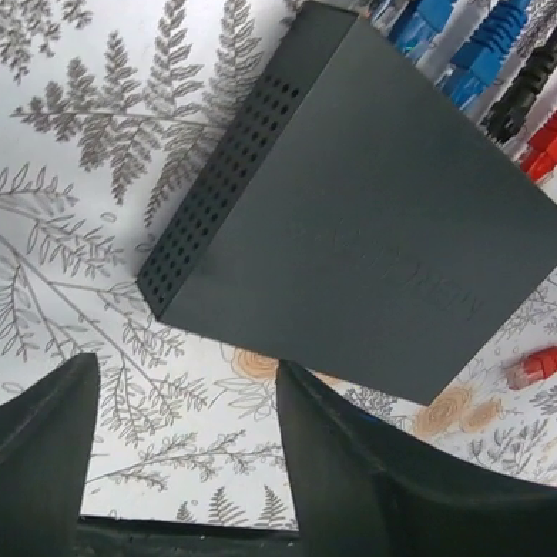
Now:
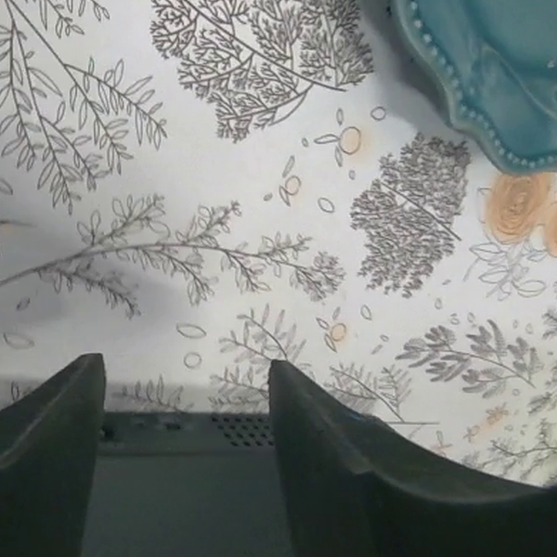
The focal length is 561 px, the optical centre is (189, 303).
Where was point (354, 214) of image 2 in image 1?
out of view
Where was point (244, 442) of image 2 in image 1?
out of view
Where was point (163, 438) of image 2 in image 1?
out of view
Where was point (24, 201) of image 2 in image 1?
out of view
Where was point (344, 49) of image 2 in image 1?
out of view
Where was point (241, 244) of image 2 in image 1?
out of view
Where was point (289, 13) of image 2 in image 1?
out of view
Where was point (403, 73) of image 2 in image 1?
out of view
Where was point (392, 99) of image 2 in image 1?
out of view
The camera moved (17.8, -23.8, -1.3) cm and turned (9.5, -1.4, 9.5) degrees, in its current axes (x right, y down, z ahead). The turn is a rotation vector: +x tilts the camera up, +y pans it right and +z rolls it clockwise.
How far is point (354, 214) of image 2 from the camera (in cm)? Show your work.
Same point in image 1: out of view, so can't triangulate
Depth ≈ 19.7 cm
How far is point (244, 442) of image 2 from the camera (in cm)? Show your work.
Same point in image 1: out of view, so can't triangulate
Depth ≈ 19.4 cm
